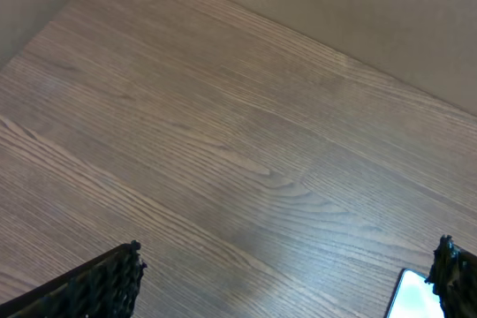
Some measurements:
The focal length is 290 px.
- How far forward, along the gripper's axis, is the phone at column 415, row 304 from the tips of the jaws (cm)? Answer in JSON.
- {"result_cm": 19.4}
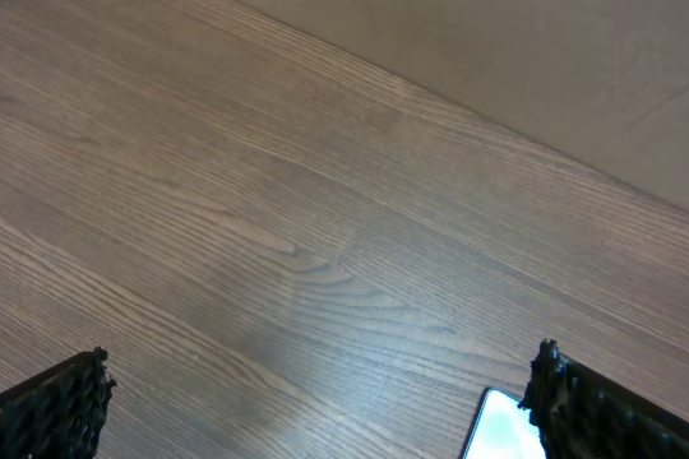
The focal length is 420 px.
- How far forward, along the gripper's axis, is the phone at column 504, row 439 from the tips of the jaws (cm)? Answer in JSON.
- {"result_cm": 19.4}
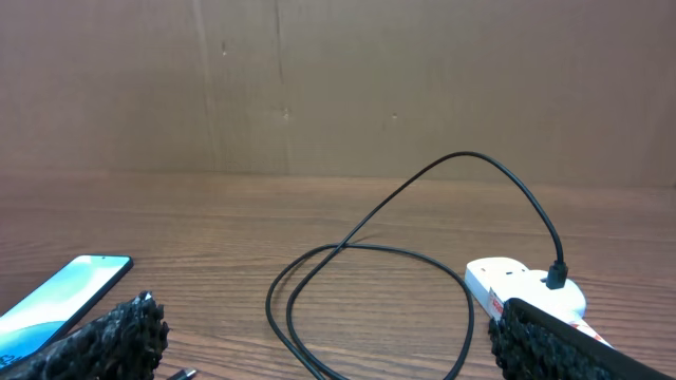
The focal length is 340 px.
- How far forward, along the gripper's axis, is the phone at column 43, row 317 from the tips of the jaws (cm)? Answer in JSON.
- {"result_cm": 17.4}
